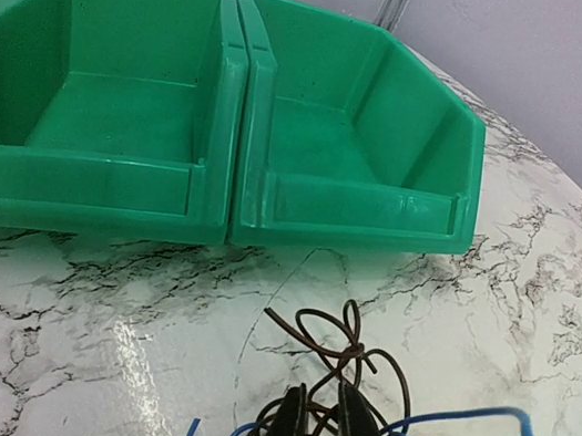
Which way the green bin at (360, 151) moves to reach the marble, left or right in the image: left.
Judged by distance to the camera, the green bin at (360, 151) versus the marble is farther.
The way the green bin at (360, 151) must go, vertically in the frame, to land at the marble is down.
